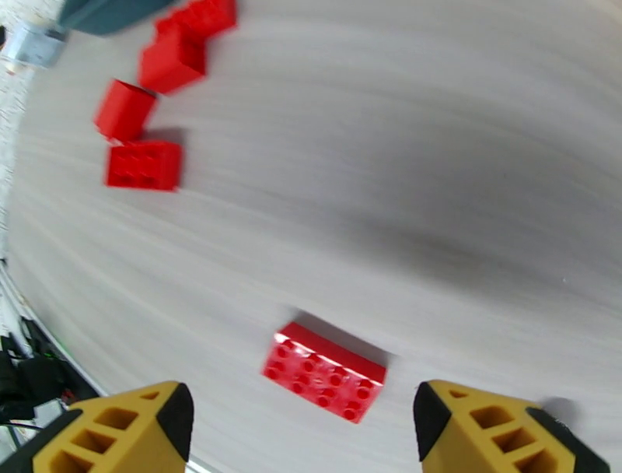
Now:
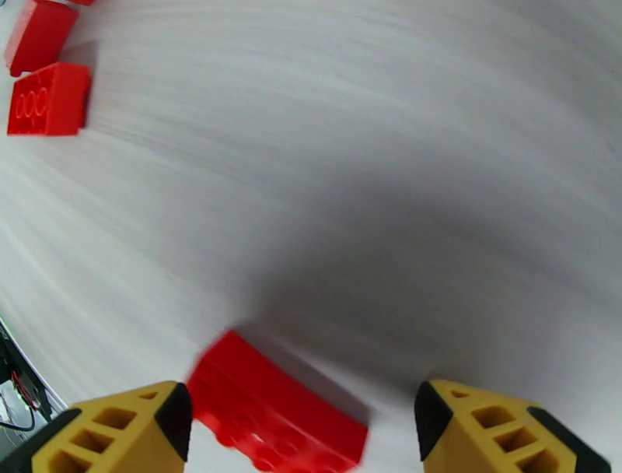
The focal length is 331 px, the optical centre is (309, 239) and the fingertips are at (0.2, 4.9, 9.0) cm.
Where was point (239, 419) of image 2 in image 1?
[304, 374]
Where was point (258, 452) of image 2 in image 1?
[319, 393]
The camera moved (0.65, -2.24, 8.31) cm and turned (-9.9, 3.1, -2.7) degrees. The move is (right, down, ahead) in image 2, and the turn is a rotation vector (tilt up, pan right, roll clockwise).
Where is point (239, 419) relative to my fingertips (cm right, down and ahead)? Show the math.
Same point in image 1: (304, 374)
Lens distortion: too large to triangulate
Depth ≈ 9.2 cm
Right of the camera ≈ -2.3 cm
Down from the camera ≈ 5.8 cm
Offset = (right, down, depth) - fingertips = (-2.3, 5.8, 9.2) - (0.2, 4.9, 9.0) = (-2.5, 0.9, 0.2) cm
Between the fingers? maybe
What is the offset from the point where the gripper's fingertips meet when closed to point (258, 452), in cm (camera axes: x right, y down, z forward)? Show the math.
Same point in image 1: (319, 393)
Lens distortion: too large to triangulate
Depth ≈ 9.2 cm
Right of the camera ≈ -1.7 cm
Down from the camera ≈ 7.2 cm
Offset = (right, down, depth) - fingertips = (-1.7, 7.2, 9.2) - (0.2, 4.9, 9.0) = (-1.9, 2.3, 0.2) cm
Between the fingers? no
